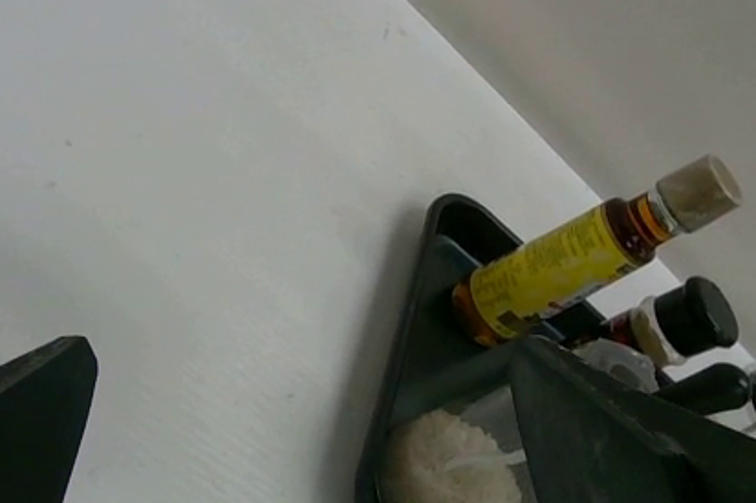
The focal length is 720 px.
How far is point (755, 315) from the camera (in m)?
0.687
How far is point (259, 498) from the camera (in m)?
0.273
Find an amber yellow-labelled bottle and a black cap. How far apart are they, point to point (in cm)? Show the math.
Amber yellow-labelled bottle: pixel (507, 295), depth ≈ 37.7 cm
Black cap: pixel (694, 313), depth ≈ 36.3 cm
Offset in the image plane ≈ 9.3 cm
Depth offset = 37.7 - 36.3 = 1.4 cm
Distance = √(offset in the image plane² + depth offset²) = √(9.3² + 1.4²) = 9.4 cm
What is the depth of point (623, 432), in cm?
9.3
